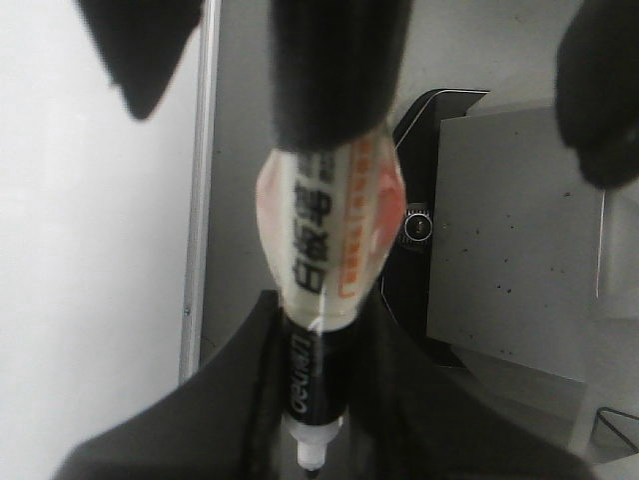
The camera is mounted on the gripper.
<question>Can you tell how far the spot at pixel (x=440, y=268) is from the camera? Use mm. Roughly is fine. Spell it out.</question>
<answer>eight hundred twenty-six millimetres</answer>
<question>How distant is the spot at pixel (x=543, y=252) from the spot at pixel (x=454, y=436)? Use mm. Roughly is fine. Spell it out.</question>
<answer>five hundred sixty-three millimetres</answer>
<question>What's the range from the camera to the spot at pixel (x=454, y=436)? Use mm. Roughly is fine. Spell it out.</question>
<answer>sixty-six millimetres</answer>
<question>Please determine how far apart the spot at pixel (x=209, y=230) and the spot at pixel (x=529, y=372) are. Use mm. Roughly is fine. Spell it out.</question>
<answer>four hundred forty-two millimetres</answer>
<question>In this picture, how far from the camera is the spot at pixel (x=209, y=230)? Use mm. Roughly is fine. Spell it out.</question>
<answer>four hundred twenty millimetres</answer>
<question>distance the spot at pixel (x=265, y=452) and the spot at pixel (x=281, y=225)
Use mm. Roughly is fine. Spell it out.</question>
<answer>thirty-seven millimetres</answer>
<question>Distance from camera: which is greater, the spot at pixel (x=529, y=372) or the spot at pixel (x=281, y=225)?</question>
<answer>the spot at pixel (x=529, y=372)</answer>
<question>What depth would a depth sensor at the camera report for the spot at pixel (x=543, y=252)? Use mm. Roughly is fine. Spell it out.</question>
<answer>five hundred seventy-three millimetres</answer>
